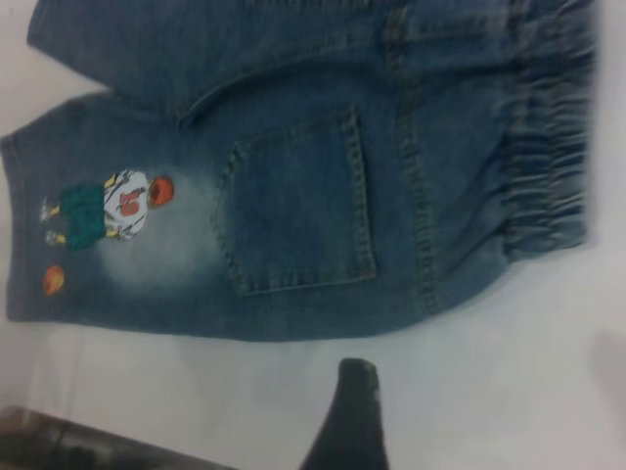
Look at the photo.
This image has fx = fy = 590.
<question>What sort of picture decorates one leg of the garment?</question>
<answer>A cartoon figure with a ball</answer>
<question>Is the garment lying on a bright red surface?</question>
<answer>No, it's whitish.</answer>
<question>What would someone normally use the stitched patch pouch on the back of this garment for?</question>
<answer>It's a pocket for carrying small items.</answer>
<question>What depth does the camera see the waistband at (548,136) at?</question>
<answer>about 318 millimeters</answer>
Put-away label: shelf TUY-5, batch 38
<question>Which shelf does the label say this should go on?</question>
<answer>TUY-5</answer>
